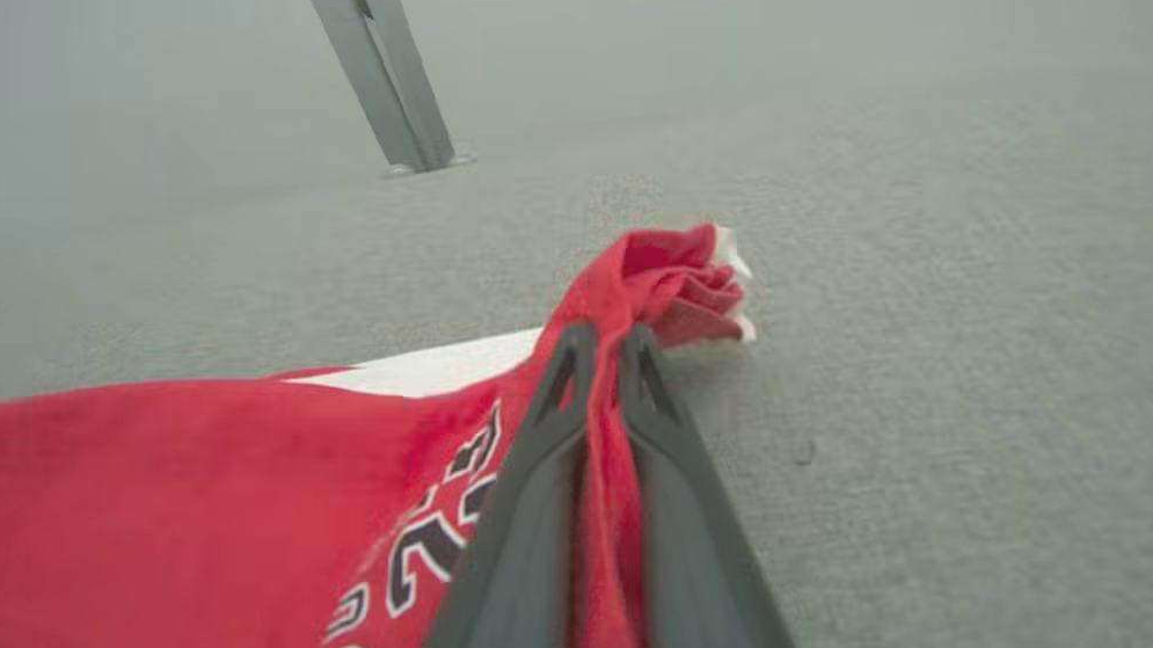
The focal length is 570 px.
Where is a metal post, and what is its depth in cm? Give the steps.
Pixel: (357, 27)
Opposite edges: (326, 33), (400, 0)
Size in pixels = √((400 - 326)² + (33 - 0)²) = 81 px
True size ≈ 8.1 cm
Depth = focal length × true size / size in pixels = 570 × 8.1 / 81 = 57.0 cm
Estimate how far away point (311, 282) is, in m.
0.260
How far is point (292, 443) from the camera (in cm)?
16.2
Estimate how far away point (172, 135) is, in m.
0.606
